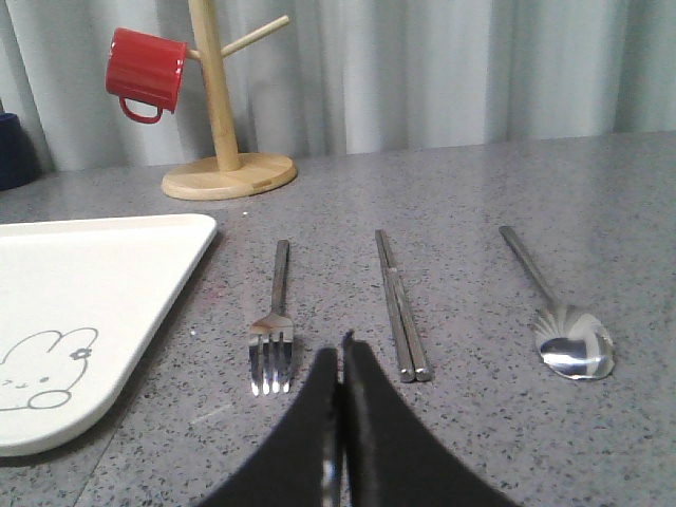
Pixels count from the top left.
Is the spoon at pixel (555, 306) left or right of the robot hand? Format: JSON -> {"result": "right"}
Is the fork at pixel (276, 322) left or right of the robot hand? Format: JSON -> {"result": "left"}
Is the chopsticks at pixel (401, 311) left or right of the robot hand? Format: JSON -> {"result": "right"}
